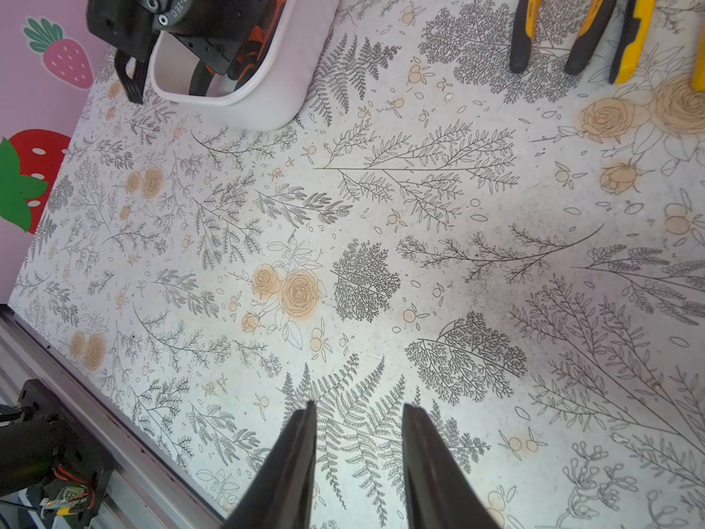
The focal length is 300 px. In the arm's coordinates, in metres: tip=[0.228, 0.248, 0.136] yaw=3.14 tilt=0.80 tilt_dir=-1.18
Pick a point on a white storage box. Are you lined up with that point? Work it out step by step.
White storage box: at (260, 107)
Going straight down, the gripper lands at: (422, 382)
Offset right in the picture ~ -0.122 m
Offset up in the picture ~ 0.211 m
Picture right, in the arm's axes = (cos(yaw), sin(yaw)) = (cos(3.14), sin(3.14)) = (-1.000, 0.002)
Picture up, in the arm's axes = (-sin(yaw), cos(yaw)) = (-0.002, -1.000)
Move = offset right * picture right + offset up * picture up = -0.122 * (-1.000, 0.002) + 0.211 * (-0.002, -1.000) = (0.122, -0.211) m
Goal = tip + move = (0.228, 0.248) + (0.122, -0.211) = (0.350, 0.037) m
Distance to move = sqrt(0.122**2 + (-0.211)**2) = 0.244 m
Lined up (within 0.02 m)? 0.244 >= 0.02, so no
